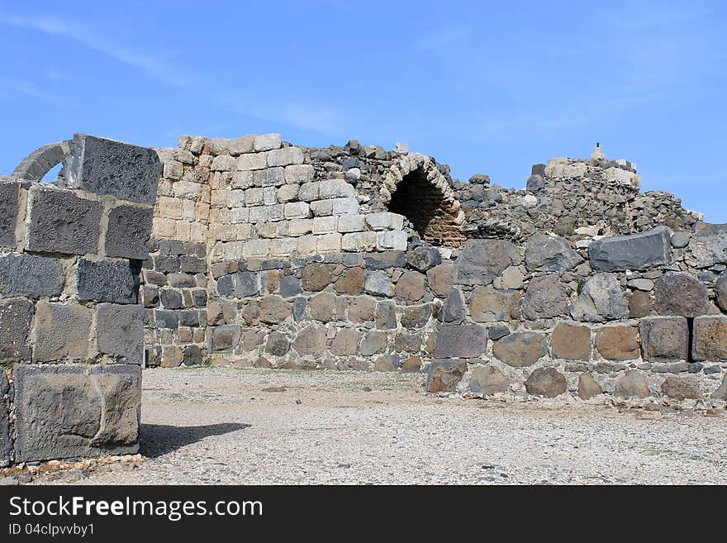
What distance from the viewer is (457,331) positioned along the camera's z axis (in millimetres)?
8070

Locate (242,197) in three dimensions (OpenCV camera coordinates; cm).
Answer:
(-182, -111, 1312)

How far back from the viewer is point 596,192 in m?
18.5

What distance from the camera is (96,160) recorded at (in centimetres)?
482

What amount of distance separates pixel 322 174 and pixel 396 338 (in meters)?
2.96

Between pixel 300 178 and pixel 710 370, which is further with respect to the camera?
pixel 300 178

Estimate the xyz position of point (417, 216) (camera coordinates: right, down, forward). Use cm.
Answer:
(102, -102, 1636)

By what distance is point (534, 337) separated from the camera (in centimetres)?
766

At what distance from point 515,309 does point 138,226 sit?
391cm

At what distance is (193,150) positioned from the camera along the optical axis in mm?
13102

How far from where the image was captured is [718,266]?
693cm

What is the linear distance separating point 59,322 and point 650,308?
4712 millimetres

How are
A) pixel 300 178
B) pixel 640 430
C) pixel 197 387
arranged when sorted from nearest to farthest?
1. pixel 640 430
2. pixel 197 387
3. pixel 300 178

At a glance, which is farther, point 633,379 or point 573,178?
point 573,178

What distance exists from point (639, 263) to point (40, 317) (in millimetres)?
4830

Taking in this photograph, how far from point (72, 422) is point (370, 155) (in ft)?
32.1

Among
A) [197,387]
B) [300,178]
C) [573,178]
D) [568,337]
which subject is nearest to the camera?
[568,337]

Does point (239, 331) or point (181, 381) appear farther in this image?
point (239, 331)

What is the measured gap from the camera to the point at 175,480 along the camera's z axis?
4.40 meters

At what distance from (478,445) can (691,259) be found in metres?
2.74

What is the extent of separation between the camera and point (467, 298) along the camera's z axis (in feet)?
26.5

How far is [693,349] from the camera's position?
693cm

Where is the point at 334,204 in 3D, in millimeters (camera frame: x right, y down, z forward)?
(-398, -935, 12172)
